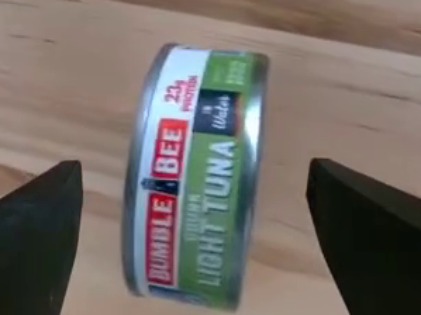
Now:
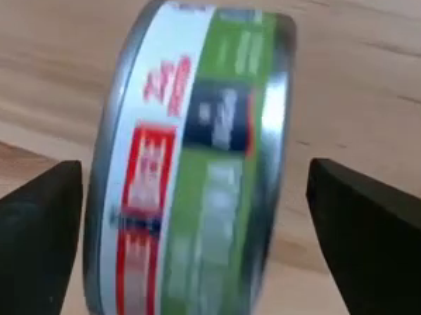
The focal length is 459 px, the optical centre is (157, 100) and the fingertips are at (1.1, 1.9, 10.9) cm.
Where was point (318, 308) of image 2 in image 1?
[303, 305]
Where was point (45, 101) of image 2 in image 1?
[72, 140]
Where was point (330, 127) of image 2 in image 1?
[304, 150]
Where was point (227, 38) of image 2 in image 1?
[220, 65]
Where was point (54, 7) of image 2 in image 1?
[78, 62]
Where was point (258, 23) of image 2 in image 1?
[242, 56]
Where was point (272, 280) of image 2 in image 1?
[258, 283]
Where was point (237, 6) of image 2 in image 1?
[227, 49]
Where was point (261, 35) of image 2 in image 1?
[244, 63]
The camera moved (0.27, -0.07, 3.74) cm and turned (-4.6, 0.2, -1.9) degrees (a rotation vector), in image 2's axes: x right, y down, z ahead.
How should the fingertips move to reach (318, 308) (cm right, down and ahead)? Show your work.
Match in image 1: (303, 305)
Lens distortion: small
Without the rotation = (303, 305) rotated by (4.6, -0.2, 1.9) degrees = (291, 267)
Disparity in y = 267 - 308 = -41 px
Pixels from centre = 267 - 100 = 167 px
Depth = (focal length · move down - pixels from centre · move ahead) / disparity = (459 · (-0.07) - 167 · 3.74) / (-41) = (-32.13 - 624.58) / (-41) = -656.71 / (-41) = 16.0 cm
Right of the camera = (x - centre x) · depth / focal length = (318 - 157) · 16.0 / 459 = 5.6 cm
Down from the camera = (y - centre y) · depth / focal length = (308 - 100) · 16.0 / 459 = 7.3 cm
From the fingertips = (right, down, depth) - fingertips = (5.6, 7.3, 16.0) - (1.1, 1.9, 10.9) = (4.5, 5.4, 5.1) cm
Is that point where the fingertips would close? no
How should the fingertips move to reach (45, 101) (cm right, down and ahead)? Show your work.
Match in image 1: (72, 140)
Lens distortion: small
Without the rotation = (72, 140) rotated by (4.6, -0.2, 1.9) degrees = (70, 100)
Disparity in x = 70 - 45 = 25 px
Pixels from centre = 70 - 157 = -87 px
Depth = (focal length · move right - pixels from centre · move ahead) / disparity = (459 · 0.27 - (-87) · 3.74) / 25 = (123.93 - (-325.38)) / 25 = 449.31 / 25 = 18.0 cm
Right of the camera = (x - centre x) · depth / focal length = (45 - 157) · 18.0 / 459 = -4.4 cm
Down from the camera = (y - centre y) · depth / focal length = (101 - 100) · 18.0 / 459 = 0.0 cm
From the fingertips = (right, down, depth) - fingertips = (-4.4, 0.0, 18.0) - (1.1, 1.9, 10.9) = (-5.5, -1.9, 7.1) cm
Is that point where the fingertips would close? no
